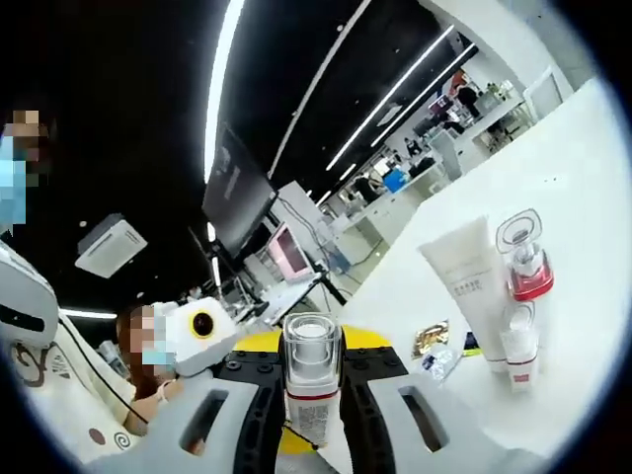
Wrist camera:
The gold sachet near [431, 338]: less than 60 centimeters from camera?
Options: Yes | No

Yes

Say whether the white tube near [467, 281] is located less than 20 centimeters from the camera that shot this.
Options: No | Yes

Yes

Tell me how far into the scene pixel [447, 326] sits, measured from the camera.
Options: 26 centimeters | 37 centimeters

26 centimeters

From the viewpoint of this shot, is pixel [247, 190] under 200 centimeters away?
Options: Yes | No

Yes

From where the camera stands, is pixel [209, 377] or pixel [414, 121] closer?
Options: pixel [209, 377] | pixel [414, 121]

pixel [209, 377]

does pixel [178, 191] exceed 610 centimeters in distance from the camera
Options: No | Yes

No

